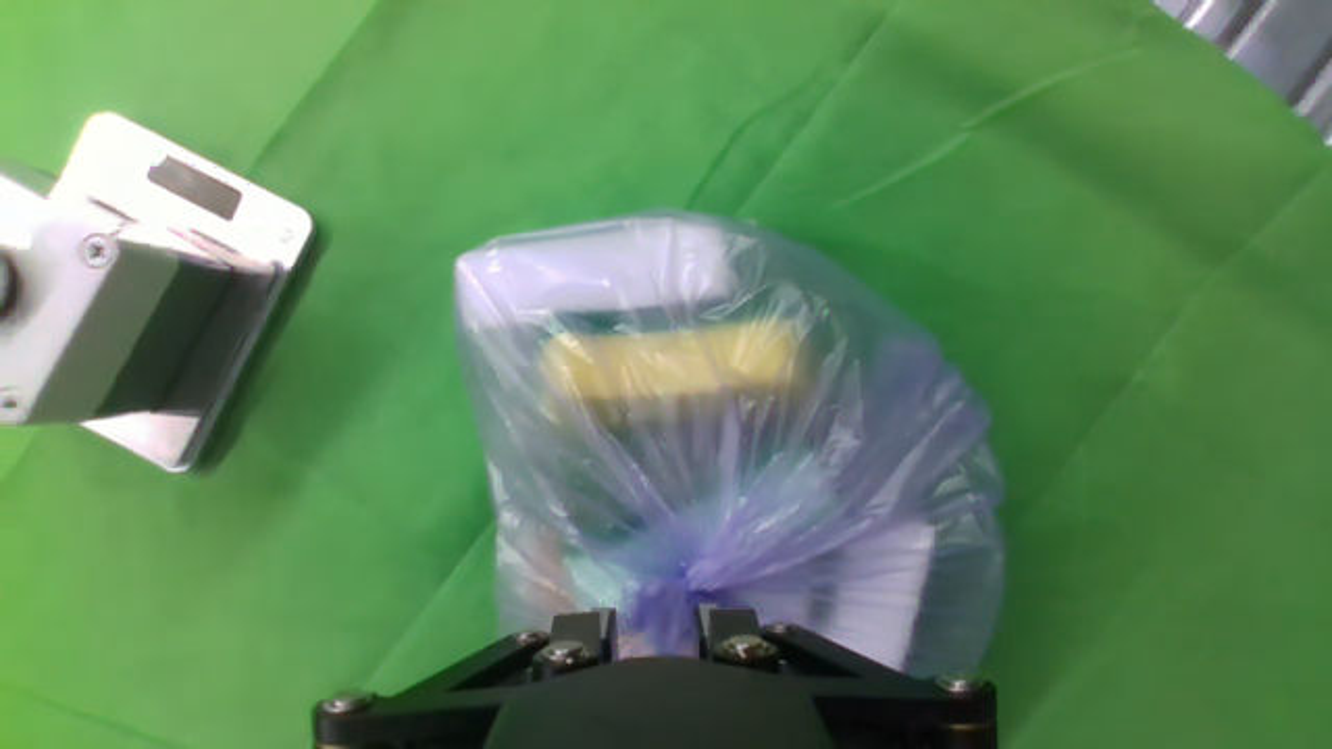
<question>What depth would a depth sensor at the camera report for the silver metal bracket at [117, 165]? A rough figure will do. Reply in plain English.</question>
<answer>Approximately 16 inches.</answer>
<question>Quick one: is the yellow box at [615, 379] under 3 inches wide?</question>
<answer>Yes.</answer>
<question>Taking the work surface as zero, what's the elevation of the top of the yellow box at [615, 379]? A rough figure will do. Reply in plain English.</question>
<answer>It reaches 4 inches.</answer>
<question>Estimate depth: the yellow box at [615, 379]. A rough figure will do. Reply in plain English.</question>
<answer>13 inches from the camera.</answer>
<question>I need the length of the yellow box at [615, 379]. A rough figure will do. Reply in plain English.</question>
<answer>My estimate is 3 inches.</answer>
